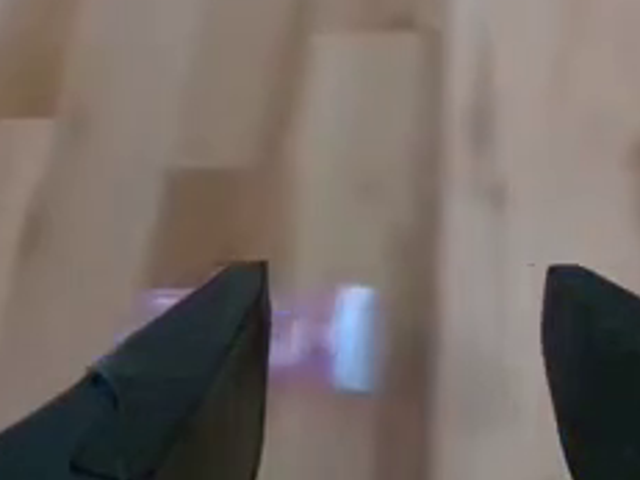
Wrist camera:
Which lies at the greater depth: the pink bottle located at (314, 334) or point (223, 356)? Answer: The pink bottle located at (314, 334)
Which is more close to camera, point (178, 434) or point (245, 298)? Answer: Point (178, 434)
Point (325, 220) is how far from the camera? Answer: 268 millimeters
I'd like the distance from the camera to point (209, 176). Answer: 282 millimeters
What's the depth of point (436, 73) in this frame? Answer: 280 millimeters
